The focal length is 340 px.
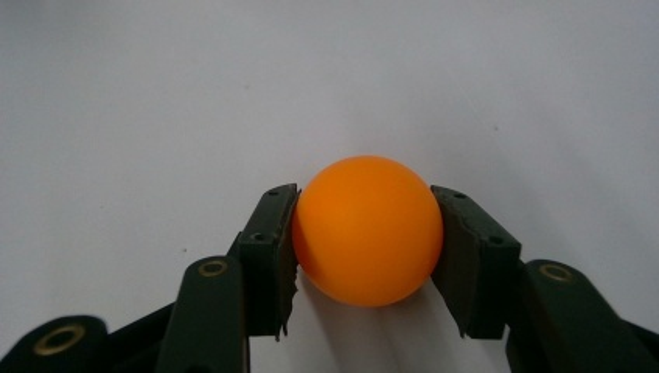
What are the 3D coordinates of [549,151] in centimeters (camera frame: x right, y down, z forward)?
(8.4, -1.3, 12.8)

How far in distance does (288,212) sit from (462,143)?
0.084m

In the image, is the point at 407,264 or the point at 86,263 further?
the point at 86,263

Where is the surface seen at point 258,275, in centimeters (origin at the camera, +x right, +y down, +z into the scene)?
(-1.3, 1.7, 6.4)

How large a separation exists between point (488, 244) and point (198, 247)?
96mm

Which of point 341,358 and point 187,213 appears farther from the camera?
point 187,213

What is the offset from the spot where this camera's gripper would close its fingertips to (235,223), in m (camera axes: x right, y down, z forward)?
(-0.043, 0.007, 0.011)

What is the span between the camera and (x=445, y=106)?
0.455ft

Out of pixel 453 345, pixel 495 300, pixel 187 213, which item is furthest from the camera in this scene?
pixel 187 213

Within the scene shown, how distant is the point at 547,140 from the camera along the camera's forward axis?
0.130 meters

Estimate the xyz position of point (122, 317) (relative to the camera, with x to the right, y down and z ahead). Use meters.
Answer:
(-0.069, 0.044, 0.112)

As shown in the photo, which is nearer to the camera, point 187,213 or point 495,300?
point 495,300

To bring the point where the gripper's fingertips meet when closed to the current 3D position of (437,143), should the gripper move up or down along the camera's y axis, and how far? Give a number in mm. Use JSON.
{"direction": "up", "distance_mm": 23}

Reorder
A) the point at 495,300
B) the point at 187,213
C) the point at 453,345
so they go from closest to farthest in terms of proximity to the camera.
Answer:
the point at 495,300 < the point at 453,345 < the point at 187,213

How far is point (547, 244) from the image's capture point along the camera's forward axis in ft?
0.374

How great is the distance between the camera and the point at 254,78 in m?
0.150

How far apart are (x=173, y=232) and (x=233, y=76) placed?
0.073 meters

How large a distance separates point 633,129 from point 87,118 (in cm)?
22.4

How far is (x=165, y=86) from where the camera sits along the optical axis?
0.152 metres

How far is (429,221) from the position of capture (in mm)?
71

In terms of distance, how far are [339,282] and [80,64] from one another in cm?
17.0

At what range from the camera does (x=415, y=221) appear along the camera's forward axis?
0.225ft

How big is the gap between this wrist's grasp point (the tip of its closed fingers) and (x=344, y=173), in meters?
0.040

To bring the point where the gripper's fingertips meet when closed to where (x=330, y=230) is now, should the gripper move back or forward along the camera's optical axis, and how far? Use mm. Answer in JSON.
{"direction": "back", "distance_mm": 45}

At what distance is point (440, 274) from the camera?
3.18 inches

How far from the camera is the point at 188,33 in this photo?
16.4 centimetres

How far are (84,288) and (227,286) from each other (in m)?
0.094
